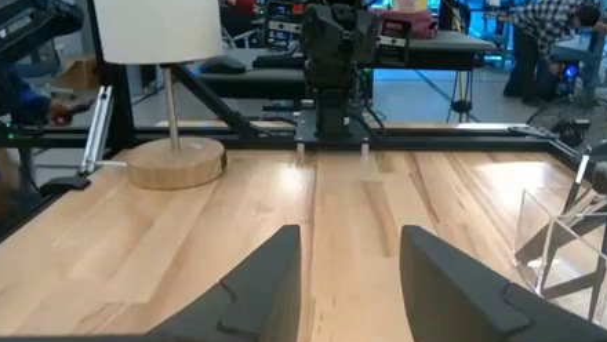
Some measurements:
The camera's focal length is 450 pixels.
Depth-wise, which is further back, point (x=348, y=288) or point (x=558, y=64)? point (x=558, y=64)
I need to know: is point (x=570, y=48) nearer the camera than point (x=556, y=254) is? no
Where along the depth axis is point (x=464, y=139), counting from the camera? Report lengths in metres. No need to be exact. 0.75
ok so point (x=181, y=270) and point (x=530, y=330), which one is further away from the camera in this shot point (x=181, y=270)
